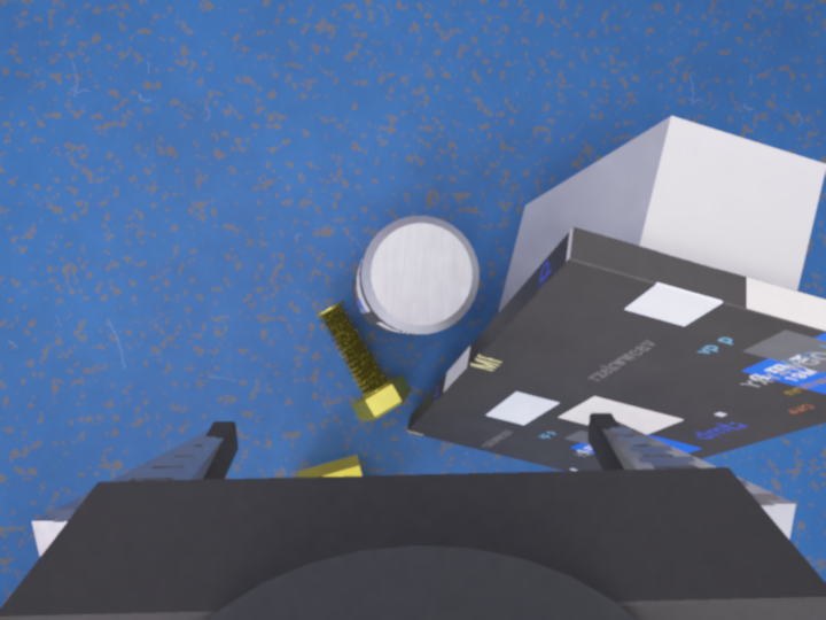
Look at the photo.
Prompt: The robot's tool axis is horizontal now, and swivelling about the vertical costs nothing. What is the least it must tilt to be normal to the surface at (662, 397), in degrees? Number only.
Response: 21

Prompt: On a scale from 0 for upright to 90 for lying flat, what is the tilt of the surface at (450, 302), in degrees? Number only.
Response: 90

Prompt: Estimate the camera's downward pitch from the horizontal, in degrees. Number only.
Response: 83

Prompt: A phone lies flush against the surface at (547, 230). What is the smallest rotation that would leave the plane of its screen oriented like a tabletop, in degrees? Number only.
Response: 90

